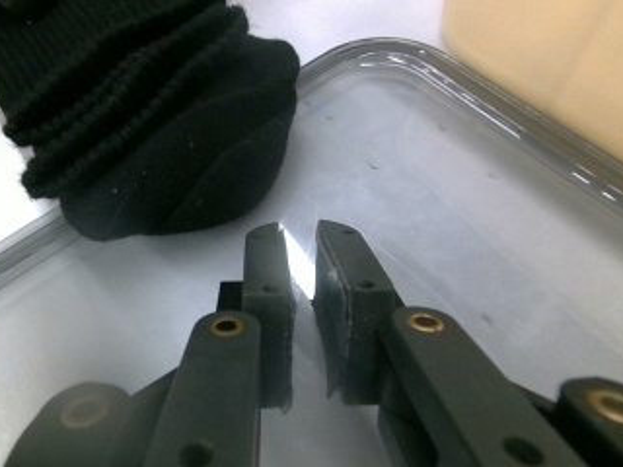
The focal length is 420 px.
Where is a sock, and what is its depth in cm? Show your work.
Location: (189, 179)
Edge pixels: (113, 239), (295, 83)
Span in the image = √((295 - 113)² + (239 - 83)²) = 240 px
Physical span ≈ 6.6 cm
Depth = focal length · physical span / span in the image = 420 · 6.6 / 240 = 11.6 cm
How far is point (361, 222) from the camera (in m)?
0.123
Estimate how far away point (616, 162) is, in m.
0.117
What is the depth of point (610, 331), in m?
0.100
